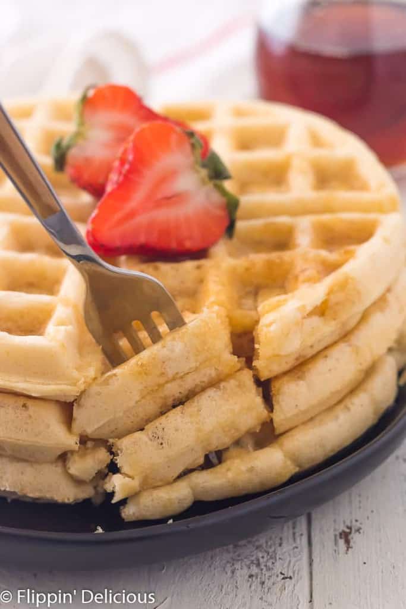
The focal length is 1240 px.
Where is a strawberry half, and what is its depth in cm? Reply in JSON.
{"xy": [103, 134], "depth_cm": 50.1}
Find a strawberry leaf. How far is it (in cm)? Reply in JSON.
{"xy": [230, 206], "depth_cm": 48.0}
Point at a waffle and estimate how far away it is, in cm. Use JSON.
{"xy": [277, 453], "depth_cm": 44.1}
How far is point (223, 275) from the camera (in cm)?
47.0
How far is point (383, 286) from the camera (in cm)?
46.5
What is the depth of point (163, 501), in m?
0.43
